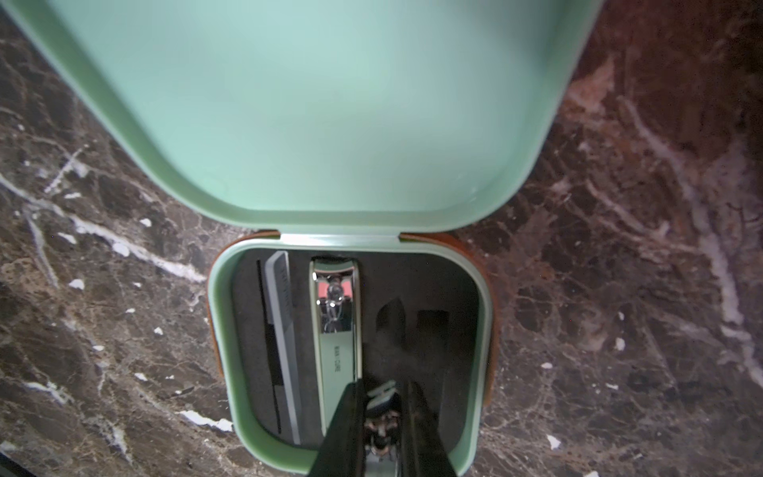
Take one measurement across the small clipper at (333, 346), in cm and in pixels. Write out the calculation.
Physical size ≈ 1.8 cm
Endpoints: (315, 347), (360, 346)
Size in pixels = √((360 - 315)² + (347 - 346)²) = 45 px
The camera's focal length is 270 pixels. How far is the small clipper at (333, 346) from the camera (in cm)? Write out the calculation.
Depth = focal length × physical size / size in pixels = 270 × 1.8 / 45 = 10.8 cm
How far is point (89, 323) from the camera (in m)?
0.14
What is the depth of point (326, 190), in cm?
8.3
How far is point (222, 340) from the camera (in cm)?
10.9
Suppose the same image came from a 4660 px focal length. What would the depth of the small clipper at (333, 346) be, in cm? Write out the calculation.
Depth = focal length × physical size / size in pixels = 4660 × 1.8 / 45 = 186.4 cm
